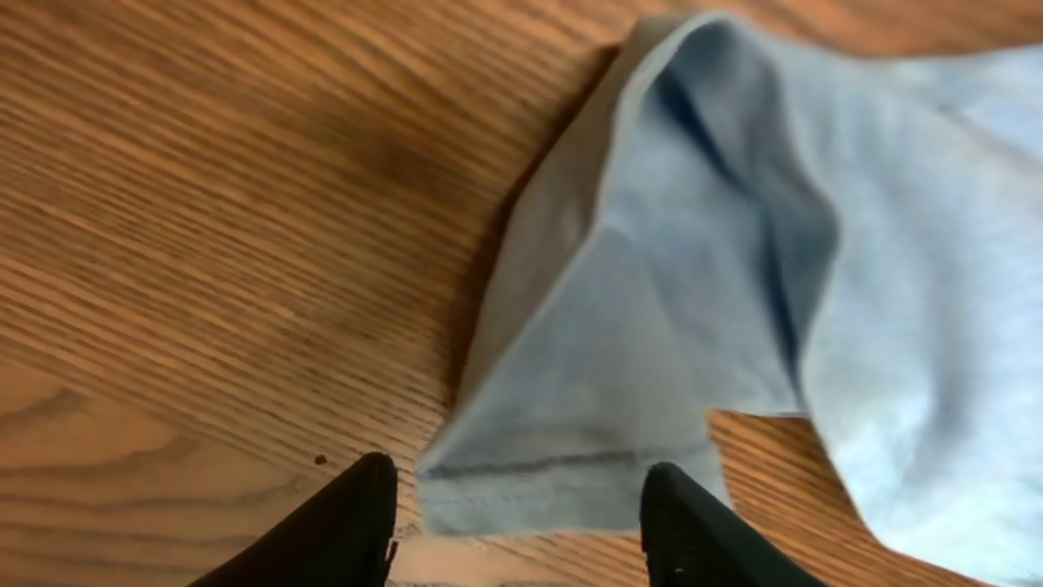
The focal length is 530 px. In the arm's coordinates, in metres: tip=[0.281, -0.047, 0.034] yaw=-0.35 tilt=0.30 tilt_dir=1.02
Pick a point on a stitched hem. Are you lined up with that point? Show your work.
Stitched hem: pixel (546, 473)
Where the gripper would land: (513, 438)
Error right in the picture ≈ 0.007 m
Error up in the picture ≈ -0.007 m
Picture right, in the arm's axes = (cos(yaw), sin(yaw)) = (cos(-0.35), sin(-0.35)) = (0.939, -0.343)
Picture up, in the arm's axes = (-sin(yaw), cos(yaw)) = (0.343, 0.939)
Move = error right * picture right + error up * picture up = 0.007 * (0.939, -0.343) + (-0.007) * (0.343, 0.939) = (0.004, -0.009) m
New position = tip + move = (0.281, -0.047) + (0.004, -0.009) = (0.285, -0.056) m
Distance to move = sqrt(0.004^2 + (-0.009)^2) = 0.010 m
Lined up (within 0.02 m)? 0.010 < 0.02, so yes
